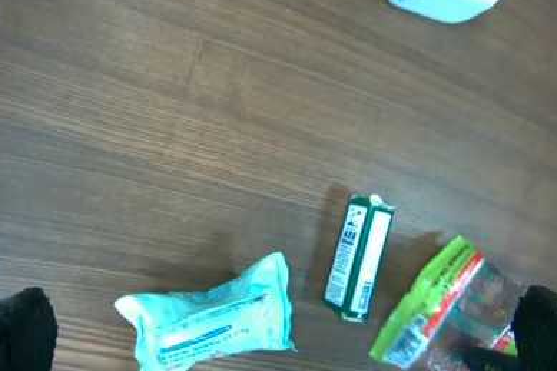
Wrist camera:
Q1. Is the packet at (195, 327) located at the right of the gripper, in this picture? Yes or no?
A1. No.

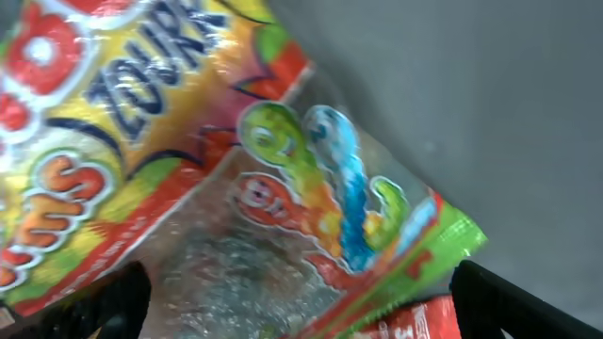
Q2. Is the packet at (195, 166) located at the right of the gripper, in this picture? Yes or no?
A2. No.

